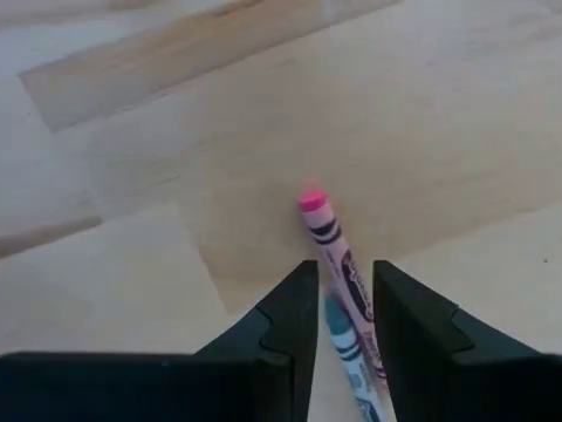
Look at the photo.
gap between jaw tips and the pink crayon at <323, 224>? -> 1.9 centimetres
